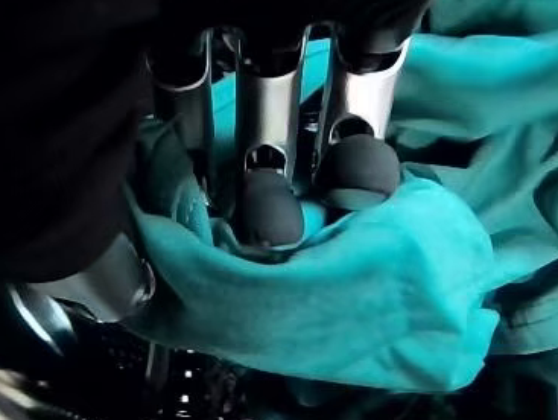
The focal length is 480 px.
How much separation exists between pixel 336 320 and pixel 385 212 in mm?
28

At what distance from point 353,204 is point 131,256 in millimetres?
51

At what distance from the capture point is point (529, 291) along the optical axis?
0.496ft

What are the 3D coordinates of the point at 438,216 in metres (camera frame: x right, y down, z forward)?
(0.038, 0.002, 0.123)

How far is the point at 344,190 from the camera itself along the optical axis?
113 mm

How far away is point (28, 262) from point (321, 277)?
62 mm

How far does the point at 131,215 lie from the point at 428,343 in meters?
0.081

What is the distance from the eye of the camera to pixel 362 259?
11.1 cm

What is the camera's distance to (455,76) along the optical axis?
0.479 ft

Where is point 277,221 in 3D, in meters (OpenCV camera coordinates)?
(0.000, 0.003, 0.109)

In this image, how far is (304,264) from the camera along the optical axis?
0.360ft

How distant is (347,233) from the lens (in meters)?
0.112

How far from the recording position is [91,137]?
0.219 feet

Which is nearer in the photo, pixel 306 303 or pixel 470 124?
pixel 306 303

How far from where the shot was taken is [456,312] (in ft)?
0.411

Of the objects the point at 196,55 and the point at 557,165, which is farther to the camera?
the point at 557,165

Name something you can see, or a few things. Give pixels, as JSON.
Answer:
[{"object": "teal cloth", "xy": [552, 180]}]
